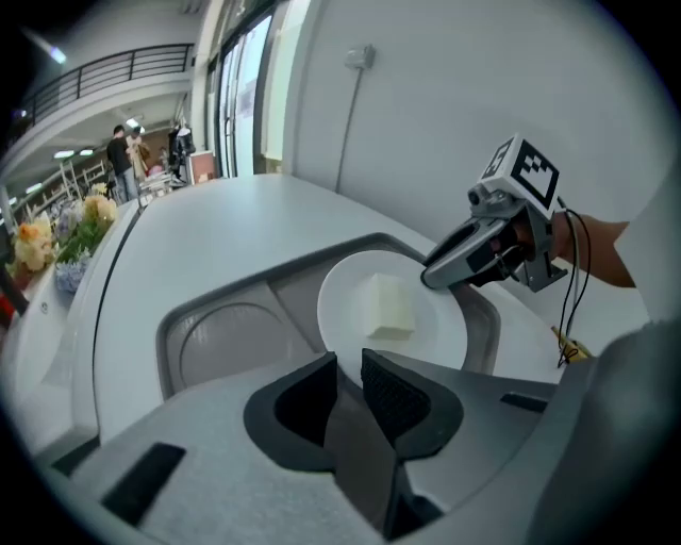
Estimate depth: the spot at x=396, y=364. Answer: 8.0 centimeters
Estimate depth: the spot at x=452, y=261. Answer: 14.9 centimeters
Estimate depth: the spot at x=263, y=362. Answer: 9.9 centimeters
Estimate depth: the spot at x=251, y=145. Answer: 119.0 centimeters
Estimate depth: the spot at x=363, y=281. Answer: 15.5 centimeters
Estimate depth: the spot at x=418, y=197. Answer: 43.1 centimeters
